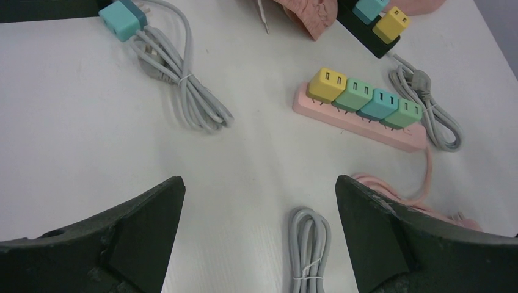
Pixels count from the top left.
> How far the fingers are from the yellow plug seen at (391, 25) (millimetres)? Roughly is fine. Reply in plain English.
425 mm away.
